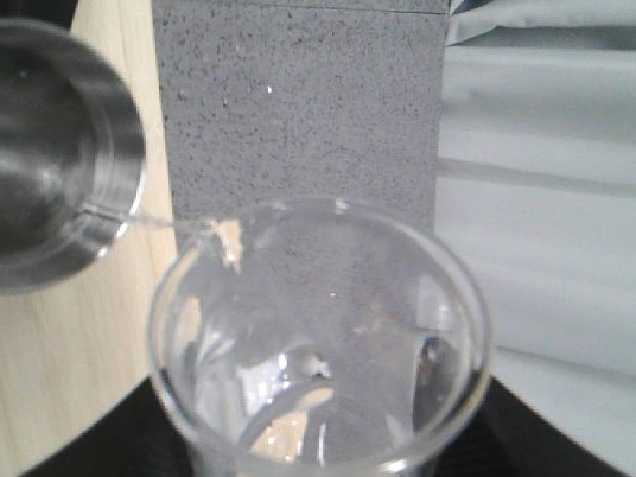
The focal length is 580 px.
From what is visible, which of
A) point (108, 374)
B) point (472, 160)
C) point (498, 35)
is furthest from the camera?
point (472, 160)

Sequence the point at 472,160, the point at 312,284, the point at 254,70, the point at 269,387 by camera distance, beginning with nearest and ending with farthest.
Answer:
the point at 269,387 < the point at 312,284 < the point at 254,70 < the point at 472,160

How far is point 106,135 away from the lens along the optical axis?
11.3 centimetres

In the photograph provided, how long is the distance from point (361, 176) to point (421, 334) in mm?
333

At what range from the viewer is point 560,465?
7.3 centimetres

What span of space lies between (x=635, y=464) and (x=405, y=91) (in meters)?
0.391

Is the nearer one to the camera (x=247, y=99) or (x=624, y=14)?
(x=247, y=99)

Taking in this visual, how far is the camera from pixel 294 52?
1.232 ft

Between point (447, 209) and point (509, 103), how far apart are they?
12.8 cm

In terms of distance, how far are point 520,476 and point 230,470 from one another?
0.164 ft

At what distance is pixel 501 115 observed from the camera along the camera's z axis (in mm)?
531

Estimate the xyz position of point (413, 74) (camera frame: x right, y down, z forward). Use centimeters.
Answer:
(8.2, -14.2, 49.8)

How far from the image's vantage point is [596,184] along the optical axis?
517 millimetres

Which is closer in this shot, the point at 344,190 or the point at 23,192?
the point at 23,192

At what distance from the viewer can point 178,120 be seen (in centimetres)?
31.3

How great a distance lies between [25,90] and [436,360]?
8.9cm

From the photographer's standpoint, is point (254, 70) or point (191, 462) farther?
point (254, 70)

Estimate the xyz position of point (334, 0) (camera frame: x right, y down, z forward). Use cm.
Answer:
(1.1, -16.3, 39.5)

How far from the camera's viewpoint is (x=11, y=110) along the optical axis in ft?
0.351

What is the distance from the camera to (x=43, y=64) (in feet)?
0.341

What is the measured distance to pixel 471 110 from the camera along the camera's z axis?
0.546 m

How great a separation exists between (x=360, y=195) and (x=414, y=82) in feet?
0.382

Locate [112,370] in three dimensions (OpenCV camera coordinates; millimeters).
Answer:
(-103, 66, 294)
